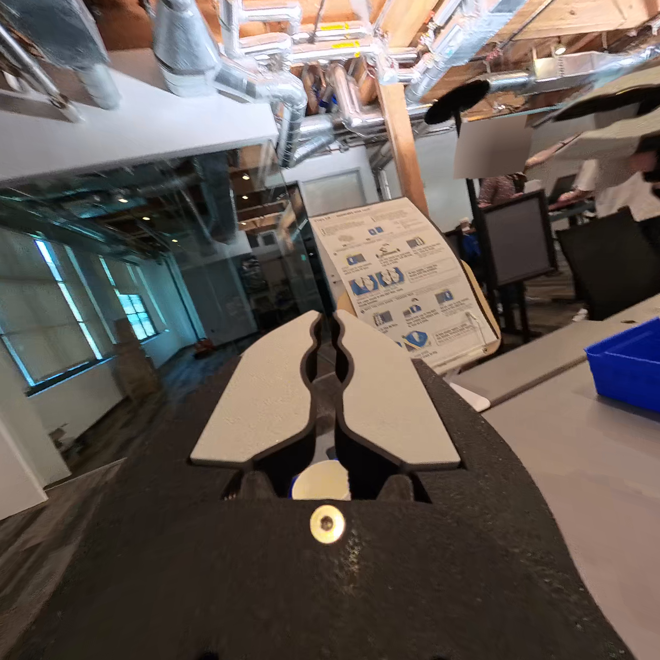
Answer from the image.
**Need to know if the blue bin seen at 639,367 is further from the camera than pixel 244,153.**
no

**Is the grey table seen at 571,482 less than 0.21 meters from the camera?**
no

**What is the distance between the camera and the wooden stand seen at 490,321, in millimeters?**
625 millimeters, roughly.

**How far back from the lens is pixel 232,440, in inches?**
The depth is 2.7 inches.

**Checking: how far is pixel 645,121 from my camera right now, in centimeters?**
Pixel 645,121 sits about 22.2 centimeters away.

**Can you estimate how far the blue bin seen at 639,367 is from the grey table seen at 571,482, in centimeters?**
Looks like 24.9 centimeters.

